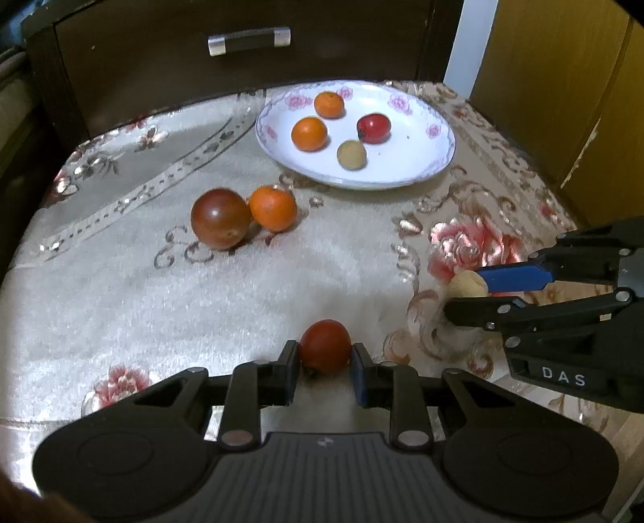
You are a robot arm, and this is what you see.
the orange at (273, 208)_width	3 cm
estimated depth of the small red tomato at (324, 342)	14 cm
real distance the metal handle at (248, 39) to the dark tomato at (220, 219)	22 cm
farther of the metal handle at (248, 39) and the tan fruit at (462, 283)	the metal handle
